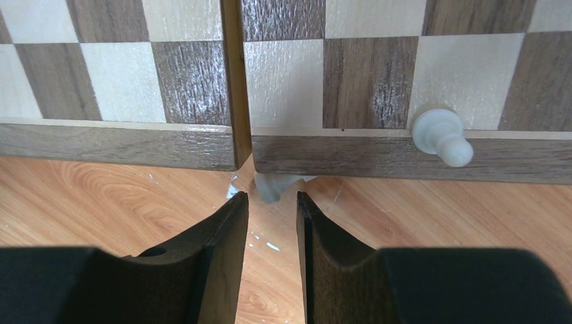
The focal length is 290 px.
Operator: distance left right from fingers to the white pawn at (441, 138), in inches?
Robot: 2.1 in to the right or so.
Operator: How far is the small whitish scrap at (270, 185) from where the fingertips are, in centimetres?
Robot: Distance is 0.8 cm.
